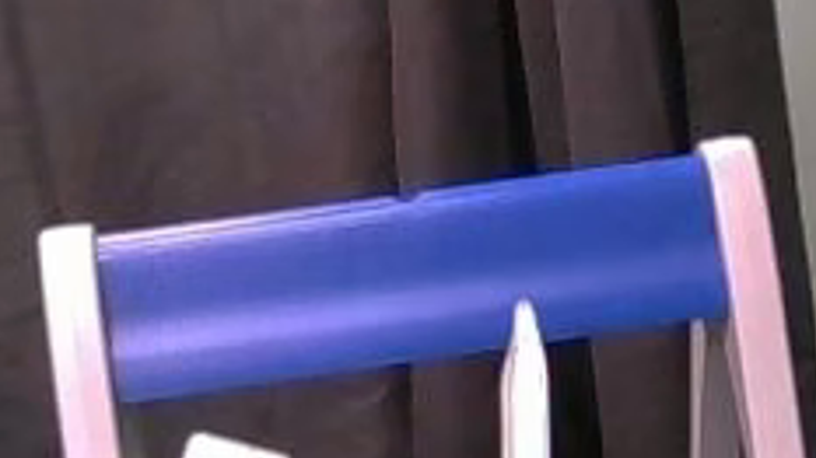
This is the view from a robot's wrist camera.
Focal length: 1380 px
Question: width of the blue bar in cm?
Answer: 6.7 cm

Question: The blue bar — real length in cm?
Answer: 25.7 cm

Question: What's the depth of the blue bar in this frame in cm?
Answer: 57.0 cm

